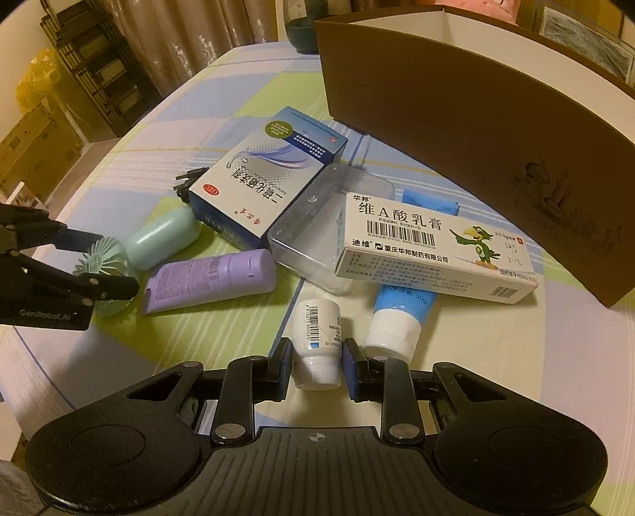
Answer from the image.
1. Estimate the distance between the camera and the surface at (264, 476).
Roughly 0.044m.
2. Could you work out the distance between the surface at (548, 237) and the surface at (264, 476)?
Roughly 0.234m.
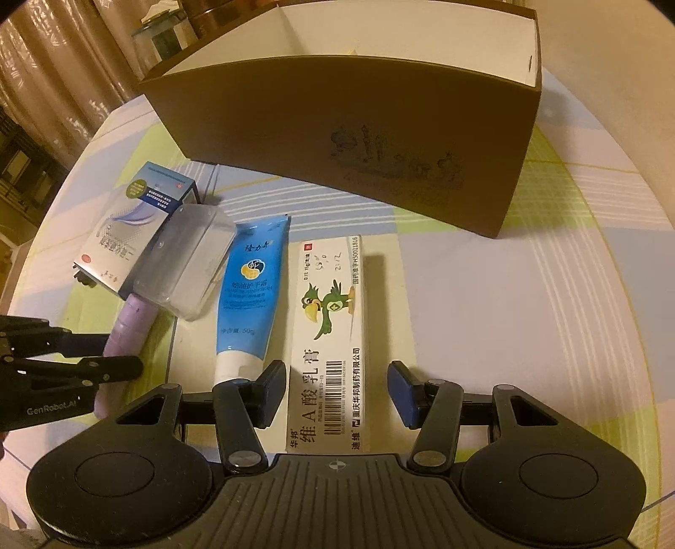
3. Estimate the distance between the camera and the surface at (350, 35).
Roughly 0.314m.
4. Could you work out the distance between the surface at (310, 341) and the surface at (394, 444)?
Roughly 0.074m.
